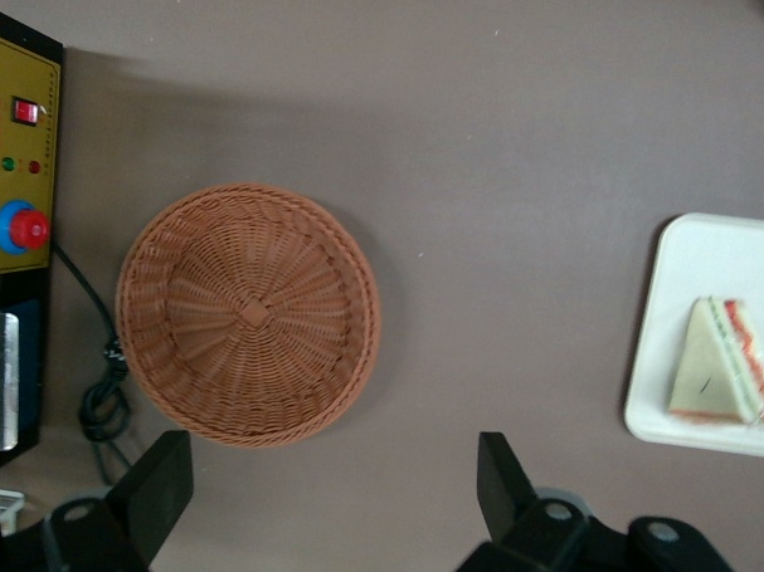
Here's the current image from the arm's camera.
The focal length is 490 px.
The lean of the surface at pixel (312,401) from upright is 34 degrees.
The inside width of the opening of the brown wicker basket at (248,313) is 27.3cm.
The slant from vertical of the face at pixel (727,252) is 89 degrees.
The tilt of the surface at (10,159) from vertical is 3 degrees.
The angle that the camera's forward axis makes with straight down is 8 degrees.
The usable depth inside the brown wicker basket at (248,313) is 4.4cm.
